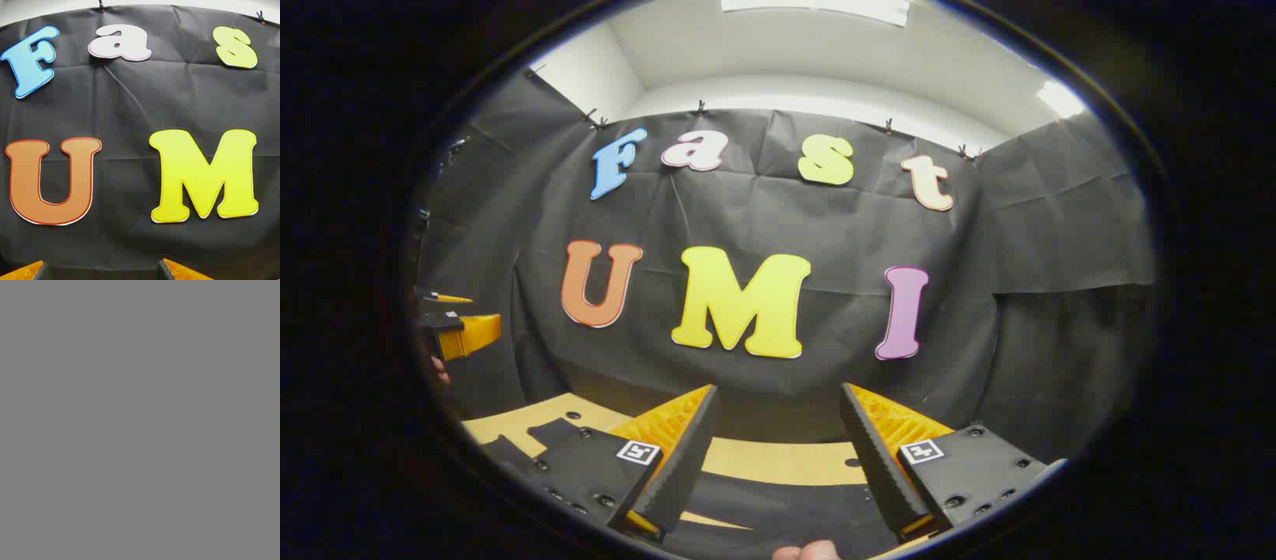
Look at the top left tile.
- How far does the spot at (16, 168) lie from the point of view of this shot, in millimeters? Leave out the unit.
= 615
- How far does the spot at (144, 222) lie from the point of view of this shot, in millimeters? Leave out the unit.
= 608
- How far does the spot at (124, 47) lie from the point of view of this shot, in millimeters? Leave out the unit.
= 775
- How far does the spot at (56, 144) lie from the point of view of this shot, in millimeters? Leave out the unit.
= 659
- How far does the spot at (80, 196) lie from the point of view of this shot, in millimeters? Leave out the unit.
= 616
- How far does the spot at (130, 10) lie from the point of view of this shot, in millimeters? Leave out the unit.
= 858
